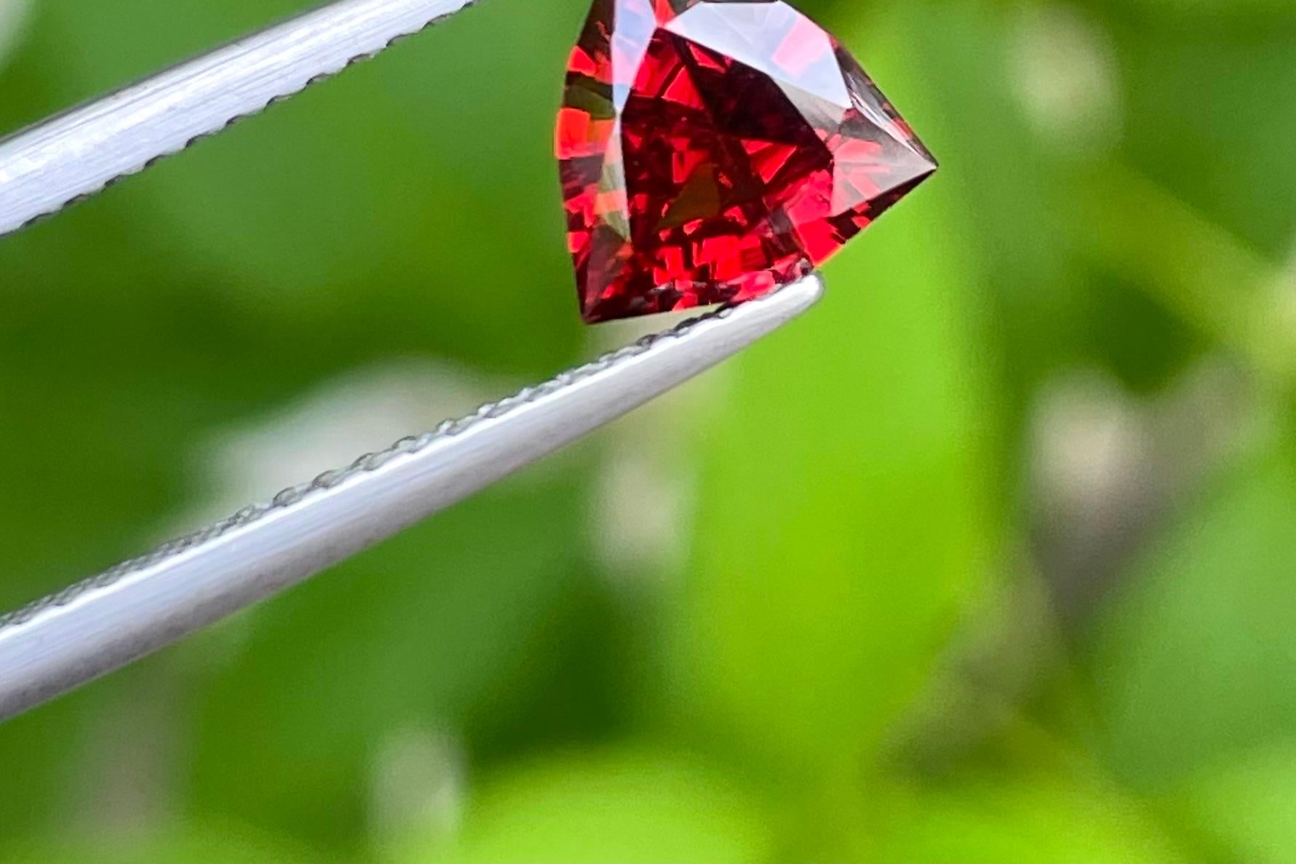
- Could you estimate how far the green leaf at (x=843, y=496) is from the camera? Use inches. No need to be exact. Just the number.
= 6
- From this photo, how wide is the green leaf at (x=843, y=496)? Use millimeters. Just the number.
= 18
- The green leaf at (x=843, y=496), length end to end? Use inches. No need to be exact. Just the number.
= 2
